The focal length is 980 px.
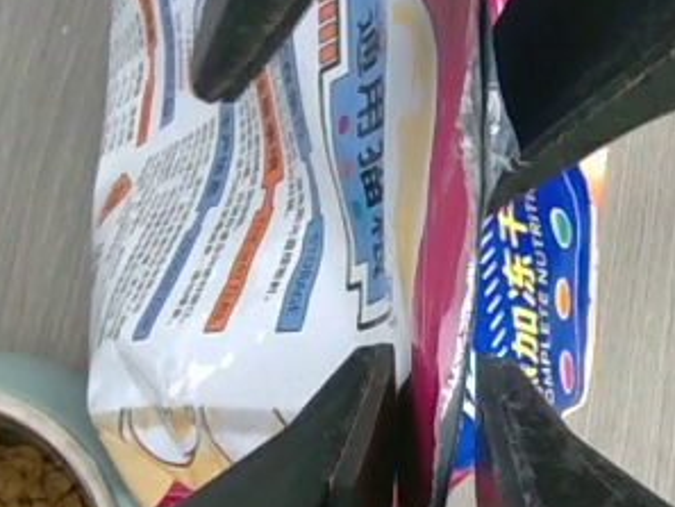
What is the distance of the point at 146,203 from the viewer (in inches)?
11.75

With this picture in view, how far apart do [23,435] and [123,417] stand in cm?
13.7

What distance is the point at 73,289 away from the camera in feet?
1.393

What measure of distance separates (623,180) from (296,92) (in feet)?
0.822

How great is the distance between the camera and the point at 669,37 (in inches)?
4.10

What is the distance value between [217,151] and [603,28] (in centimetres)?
17.6

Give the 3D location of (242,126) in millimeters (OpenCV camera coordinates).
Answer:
(-25, -34, 269)

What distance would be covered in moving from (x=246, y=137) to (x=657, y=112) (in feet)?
0.526

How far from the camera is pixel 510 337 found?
0.751 ft

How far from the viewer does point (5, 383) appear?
0.373m

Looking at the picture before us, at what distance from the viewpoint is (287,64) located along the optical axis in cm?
22.5

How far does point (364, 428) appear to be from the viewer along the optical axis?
0.109 metres

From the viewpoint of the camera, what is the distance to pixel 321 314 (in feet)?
0.650

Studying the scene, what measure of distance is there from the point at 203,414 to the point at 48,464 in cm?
18.4

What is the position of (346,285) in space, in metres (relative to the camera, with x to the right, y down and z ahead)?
(0.002, 0.006, 0.192)

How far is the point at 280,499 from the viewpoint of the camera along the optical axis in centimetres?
8.8

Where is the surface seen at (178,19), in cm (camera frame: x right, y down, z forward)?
(-4.7, -7.1, 30.6)

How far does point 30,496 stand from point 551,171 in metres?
0.302
